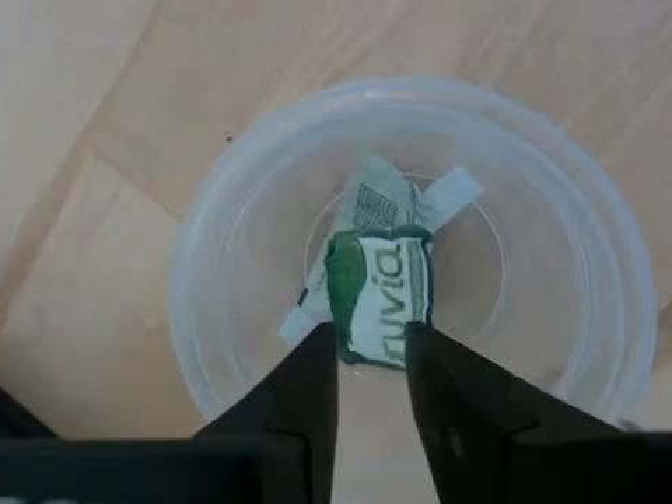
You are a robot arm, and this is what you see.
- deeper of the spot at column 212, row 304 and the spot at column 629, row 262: The spot at column 212, row 304
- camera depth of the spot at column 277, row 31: 14 cm
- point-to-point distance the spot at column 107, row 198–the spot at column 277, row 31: 8 cm
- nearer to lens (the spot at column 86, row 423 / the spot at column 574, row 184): The spot at column 574, row 184
